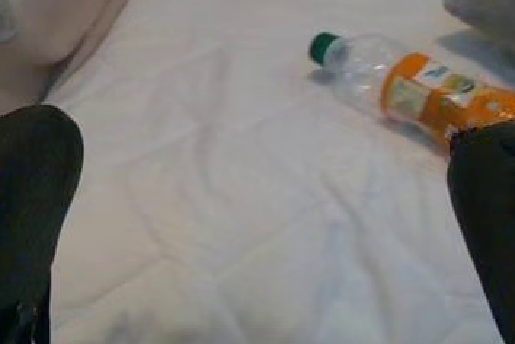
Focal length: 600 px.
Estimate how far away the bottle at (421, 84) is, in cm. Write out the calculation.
Real size ≈ 4.9 cm
Edge pixels: (406, 122), (432, 60)
Apparent size = √((432 − 406)² + (122 − 60)²) = 67 px
Depth = focal length × real size ÷ apparent size = 600 × 4.9 ÷ 67 = 43.9 cm
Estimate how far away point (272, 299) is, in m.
0.372
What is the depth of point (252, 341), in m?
0.364
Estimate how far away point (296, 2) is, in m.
0.653
